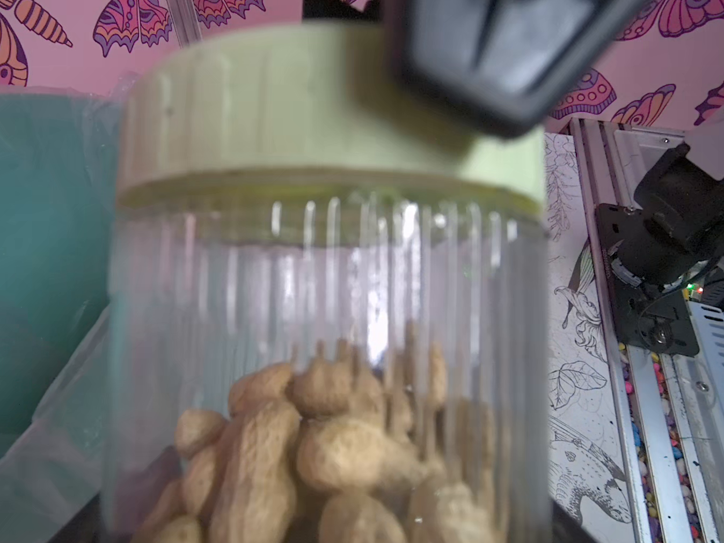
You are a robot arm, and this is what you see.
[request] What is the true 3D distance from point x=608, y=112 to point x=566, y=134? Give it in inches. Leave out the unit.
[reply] 3.8
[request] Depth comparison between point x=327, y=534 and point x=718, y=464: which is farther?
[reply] point x=718, y=464
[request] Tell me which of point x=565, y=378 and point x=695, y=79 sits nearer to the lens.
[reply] point x=565, y=378
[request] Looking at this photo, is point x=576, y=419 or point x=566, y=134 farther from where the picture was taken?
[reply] point x=566, y=134
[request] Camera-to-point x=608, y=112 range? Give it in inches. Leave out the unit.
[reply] 26.8
